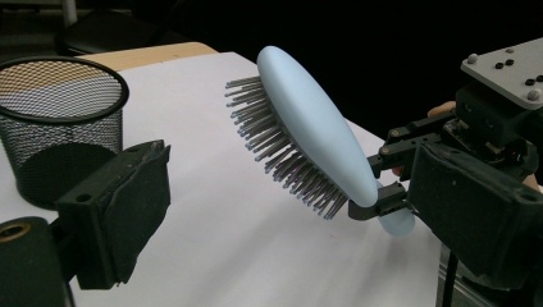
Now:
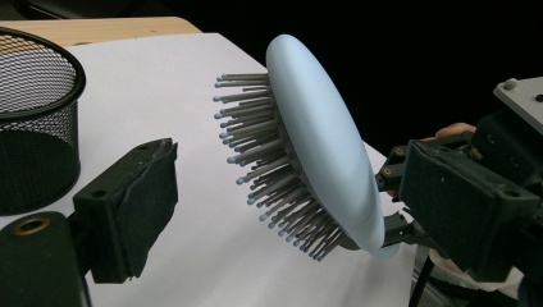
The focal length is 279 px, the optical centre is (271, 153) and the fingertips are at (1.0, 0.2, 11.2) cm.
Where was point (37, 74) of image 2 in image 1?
[89, 92]
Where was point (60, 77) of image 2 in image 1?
[107, 92]
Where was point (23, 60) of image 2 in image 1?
[79, 81]
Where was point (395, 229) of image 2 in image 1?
[394, 196]
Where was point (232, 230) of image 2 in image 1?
[259, 219]
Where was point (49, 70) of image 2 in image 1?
[98, 88]
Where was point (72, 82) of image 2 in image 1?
[118, 95]
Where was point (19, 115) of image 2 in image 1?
[75, 120]
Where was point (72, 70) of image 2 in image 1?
[118, 85]
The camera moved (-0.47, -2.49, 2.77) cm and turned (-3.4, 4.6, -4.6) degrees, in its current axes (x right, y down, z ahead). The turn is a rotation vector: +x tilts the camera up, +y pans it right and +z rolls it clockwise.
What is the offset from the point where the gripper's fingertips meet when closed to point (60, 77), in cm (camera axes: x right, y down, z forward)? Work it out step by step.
Same point in image 1: (107, 92)
Lens distortion: small
Corrected for the turn = (107, 92) rotated by (3.4, -4.6, 4.6) degrees = (79, 56)
Shift in y = 56 - 77 = -21 px
Pixels from centre = 56 - 153 = -97 px
Depth = (focal length * move down - pixels from centre * move ahead) / shift = (279 * (-2.49) - (-97) * 2.77) / (-21) = (-694.71 - (-268.69)) / (-21) = -426.02 / (-21) = 20.3 cm
Right of the camera: about -15.5 cm
Down from the camera: about -5.6 cm
From the fingertips = (right, down, depth) - fingertips = (-15.5, -5.6, 20.3) - (1.0, 0.2, 11.2) = (-16.5, -5.8, 9.1) cm
Is that point where the fingertips would close? no
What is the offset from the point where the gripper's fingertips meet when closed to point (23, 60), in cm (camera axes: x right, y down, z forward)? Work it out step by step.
Same point in image 1: (79, 81)
Lens distortion: small
Corrected for the turn = (79, 81) rotated by (3.4, -4.6, 4.6) degrees = (47, 40)
Shift in x = 47 - 23 = 24 px
Pixels from centre = 47 - 271 = -224 px
Depth = (focal length * move right - pixels from centre * move ahead) / shift = (279 * (-0.47) - (-224) * 2.77) / 24 = (-131.13 - (-620.48)) / 24 = 489.35 / 24 = 20.4 cm
Right of the camera: about -18.3 cm
Down from the camera: about -6.9 cm
From the fingertips = (right, down, depth) - fingertips = (-18.3, -6.9, 20.4) - (1.0, 0.2, 11.2) = (-19.3, -7.1, 9.2) cm
Is that point where the fingertips would close? no
